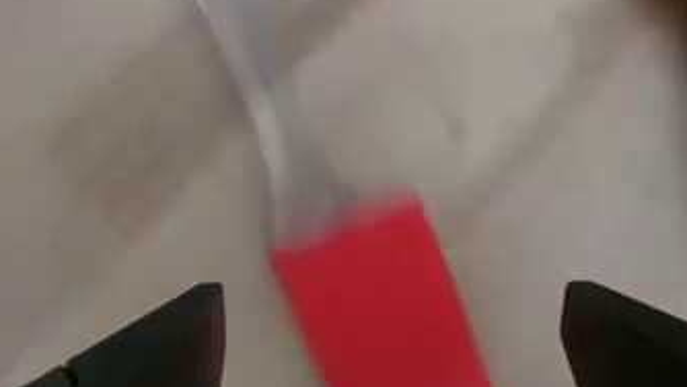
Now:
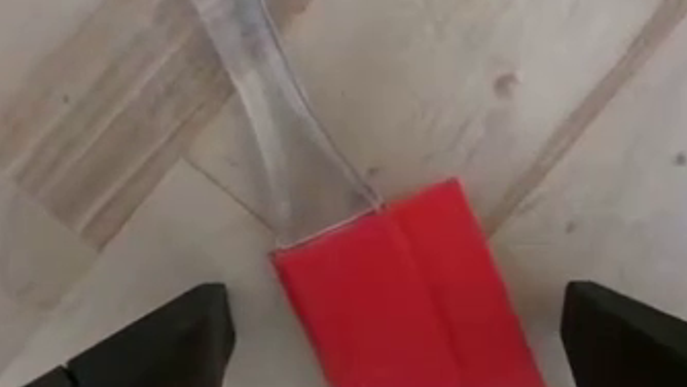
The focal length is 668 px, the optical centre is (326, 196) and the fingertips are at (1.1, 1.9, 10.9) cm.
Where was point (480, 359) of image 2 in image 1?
[435, 334]
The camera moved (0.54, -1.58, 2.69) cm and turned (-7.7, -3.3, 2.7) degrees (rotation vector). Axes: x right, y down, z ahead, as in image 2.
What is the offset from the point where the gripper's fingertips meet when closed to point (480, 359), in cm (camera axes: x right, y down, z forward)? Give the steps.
Match in image 1: (435, 334)
Lens distortion: small
Corrected for the turn = (435, 334) rotated by (7.7, 3.3, -2.7) degrees = (477, 237)
Disparity in y = 237 − 359 = -122 px
Pixels from centre = 237 − 196 = 41 px
Depth = (focal length × move down − pixels from centre × move ahead) ÷ disparity = (668 × (-1.58) − 41 × 2.69) ÷ (-122) = (-1055.44 − 110.29) ÷ (-122) = -1165.73 ÷ (-122) = 9.6 cm
Right of the camera = (x − centre x) × depth ÷ focal length = (480 − 326) × 9.6 ÷ 668 = 2.2 cm
Down from the camera = (y − centre y) × depth ÷ focal length = (359 − 196) × 9.6 ÷ 668 = 2.3 cm
Offset = (right, down, depth) − fingertips = (2.2, 2.3, 9.6) − (1.1, 1.9, 10.9) = (1.1, 0.4, -1.3) cm
Between the fingers? yes
